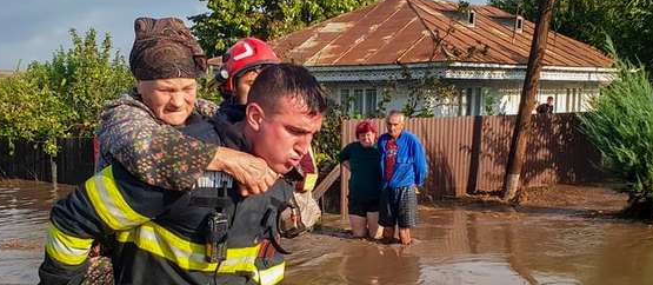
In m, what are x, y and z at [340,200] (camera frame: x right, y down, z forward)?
(0.22, 0.93, 12.53)

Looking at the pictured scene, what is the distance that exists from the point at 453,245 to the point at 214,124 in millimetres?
8267

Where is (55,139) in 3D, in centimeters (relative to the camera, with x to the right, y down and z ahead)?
(-638, -7, 1828)

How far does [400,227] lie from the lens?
998 centimetres

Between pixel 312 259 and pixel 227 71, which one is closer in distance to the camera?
pixel 227 71

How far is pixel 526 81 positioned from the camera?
46.2 feet

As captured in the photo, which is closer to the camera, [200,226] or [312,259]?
[200,226]

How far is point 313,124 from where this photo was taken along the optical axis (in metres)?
2.23

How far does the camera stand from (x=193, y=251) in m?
2.21

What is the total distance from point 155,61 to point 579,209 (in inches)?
472

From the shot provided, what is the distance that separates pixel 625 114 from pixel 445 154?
353 cm

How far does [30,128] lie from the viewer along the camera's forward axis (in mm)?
19343

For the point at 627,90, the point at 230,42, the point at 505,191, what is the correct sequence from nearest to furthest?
the point at 627,90 → the point at 505,191 → the point at 230,42

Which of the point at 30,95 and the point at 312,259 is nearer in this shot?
the point at 312,259

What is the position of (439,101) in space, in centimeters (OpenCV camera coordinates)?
(244, -88, 1701)

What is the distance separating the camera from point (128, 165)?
81.8 inches

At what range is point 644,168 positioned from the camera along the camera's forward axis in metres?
11.8

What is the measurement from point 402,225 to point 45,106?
41.0ft

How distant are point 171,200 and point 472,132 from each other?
43.6ft

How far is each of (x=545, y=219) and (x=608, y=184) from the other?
16.1 ft

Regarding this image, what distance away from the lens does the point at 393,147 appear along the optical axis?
32.3 ft

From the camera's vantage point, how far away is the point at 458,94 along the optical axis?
768 inches

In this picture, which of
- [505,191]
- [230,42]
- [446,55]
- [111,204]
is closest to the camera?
[111,204]
